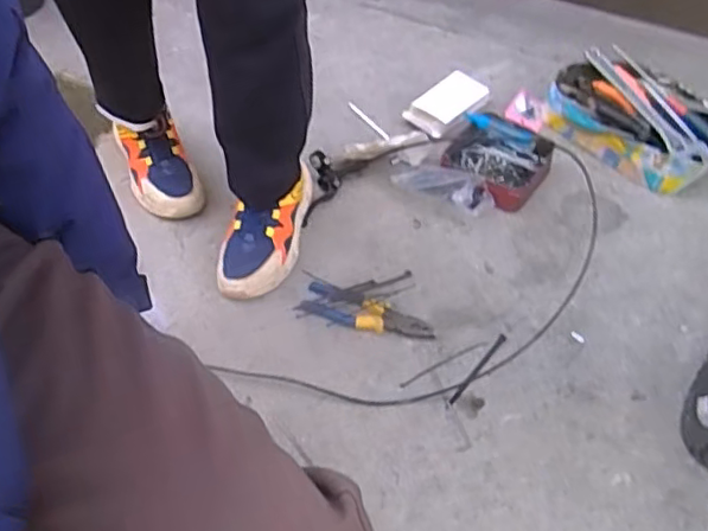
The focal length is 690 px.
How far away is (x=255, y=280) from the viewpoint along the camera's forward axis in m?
0.973

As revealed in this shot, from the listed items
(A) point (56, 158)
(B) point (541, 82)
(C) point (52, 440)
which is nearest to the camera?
(C) point (52, 440)

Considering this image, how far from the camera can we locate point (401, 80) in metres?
1.327

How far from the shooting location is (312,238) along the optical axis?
1.066 m

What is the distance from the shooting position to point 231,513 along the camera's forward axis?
0.947ft

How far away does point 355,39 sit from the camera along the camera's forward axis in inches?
55.75

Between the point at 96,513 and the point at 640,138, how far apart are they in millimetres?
1146

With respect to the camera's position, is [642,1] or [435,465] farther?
[642,1]

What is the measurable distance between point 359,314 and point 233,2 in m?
0.443

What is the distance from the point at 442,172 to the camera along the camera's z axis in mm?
1114

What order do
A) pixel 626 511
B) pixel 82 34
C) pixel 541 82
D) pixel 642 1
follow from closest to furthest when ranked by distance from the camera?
pixel 626 511
pixel 82 34
pixel 541 82
pixel 642 1

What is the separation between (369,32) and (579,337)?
789 millimetres

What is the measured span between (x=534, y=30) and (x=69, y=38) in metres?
0.965

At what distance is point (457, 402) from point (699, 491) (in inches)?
11.99

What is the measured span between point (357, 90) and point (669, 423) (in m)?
0.774

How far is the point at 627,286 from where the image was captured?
1.052 m

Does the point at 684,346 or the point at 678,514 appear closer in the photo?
the point at 678,514

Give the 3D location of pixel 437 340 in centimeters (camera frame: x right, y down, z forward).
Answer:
(11.6, 10.5, 96.8)

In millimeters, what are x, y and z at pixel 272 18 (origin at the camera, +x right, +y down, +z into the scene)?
(-88, -267, 741)

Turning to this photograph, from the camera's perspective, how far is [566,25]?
1511mm

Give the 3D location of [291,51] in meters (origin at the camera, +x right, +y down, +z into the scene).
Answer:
(-0.071, -0.241, 0.774)

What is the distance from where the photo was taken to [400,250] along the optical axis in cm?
107.0

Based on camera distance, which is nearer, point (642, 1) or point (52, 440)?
point (52, 440)
